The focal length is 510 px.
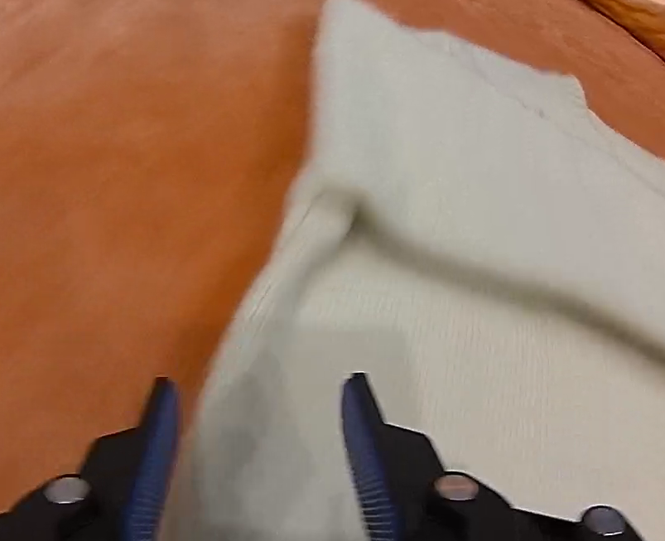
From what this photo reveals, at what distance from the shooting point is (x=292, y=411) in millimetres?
145

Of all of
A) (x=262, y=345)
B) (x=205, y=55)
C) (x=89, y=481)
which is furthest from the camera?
(x=205, y=55)

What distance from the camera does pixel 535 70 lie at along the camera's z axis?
35.5 cm

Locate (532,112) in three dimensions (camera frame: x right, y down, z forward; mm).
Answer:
(136, -103, 314)

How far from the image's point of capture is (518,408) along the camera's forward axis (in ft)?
0.584

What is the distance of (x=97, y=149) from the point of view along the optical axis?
0.616 ft

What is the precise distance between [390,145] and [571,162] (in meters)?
0.140

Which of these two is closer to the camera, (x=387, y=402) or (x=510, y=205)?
(x=387, y=402)

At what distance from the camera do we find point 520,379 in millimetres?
186

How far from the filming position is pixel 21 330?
0.139 metres

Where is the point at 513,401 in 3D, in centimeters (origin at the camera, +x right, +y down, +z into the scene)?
(6.9, 4.8, 17.9)

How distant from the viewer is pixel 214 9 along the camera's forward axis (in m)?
0.276

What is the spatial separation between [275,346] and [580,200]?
0.214 metres

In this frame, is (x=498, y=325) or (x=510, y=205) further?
(x=510, y=205)

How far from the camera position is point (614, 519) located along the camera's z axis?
0.225ft

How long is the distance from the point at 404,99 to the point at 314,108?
0.204 ft

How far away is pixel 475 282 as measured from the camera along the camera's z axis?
0.204m

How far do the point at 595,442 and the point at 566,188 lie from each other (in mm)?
151

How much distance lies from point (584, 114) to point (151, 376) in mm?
349

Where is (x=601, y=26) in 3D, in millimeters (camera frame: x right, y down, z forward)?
(399, -342, 604)

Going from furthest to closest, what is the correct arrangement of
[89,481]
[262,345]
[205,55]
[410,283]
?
[205,55] > [410,283] > [262,345] > [89,481]

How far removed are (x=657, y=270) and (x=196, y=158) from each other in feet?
0.875
